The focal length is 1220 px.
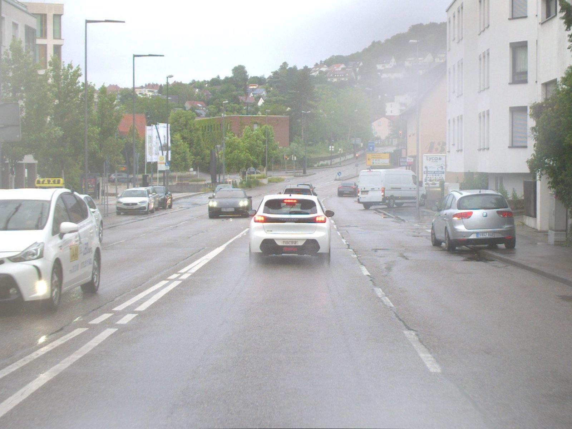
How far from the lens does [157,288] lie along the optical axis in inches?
746

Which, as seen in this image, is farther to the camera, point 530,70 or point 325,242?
point 530,70

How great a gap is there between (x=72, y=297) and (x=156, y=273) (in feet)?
20.7

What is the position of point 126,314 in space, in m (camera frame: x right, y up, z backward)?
(-1.95, -1.21, -15.01)

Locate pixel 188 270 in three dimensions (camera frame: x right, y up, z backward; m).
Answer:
(-1.86, -1.06, -23.48)

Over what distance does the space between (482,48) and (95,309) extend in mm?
47469

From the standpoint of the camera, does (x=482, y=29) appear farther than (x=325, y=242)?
Yes

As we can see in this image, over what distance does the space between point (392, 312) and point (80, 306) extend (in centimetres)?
414

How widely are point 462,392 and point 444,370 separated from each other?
1.34 meters

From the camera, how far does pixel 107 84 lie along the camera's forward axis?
75.2m

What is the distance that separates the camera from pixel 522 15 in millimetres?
53777

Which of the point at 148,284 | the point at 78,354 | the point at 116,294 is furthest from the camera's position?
the point at 148,284

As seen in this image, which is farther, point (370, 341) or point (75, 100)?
point (75, 100)

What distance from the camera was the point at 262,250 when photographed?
961 inches

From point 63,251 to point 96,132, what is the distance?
194 feet

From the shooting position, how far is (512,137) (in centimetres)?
5437

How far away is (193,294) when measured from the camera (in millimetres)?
18099

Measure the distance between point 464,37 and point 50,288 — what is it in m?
53.3

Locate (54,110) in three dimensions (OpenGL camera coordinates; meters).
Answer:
(-11.70, 5.20, -61.86)

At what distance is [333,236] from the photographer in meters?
24.4

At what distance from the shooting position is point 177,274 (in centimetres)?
2244

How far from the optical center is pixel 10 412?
845 cm

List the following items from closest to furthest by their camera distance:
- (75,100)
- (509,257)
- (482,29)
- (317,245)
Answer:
(317,245)
(509,257)
(482,29)
(75,100)
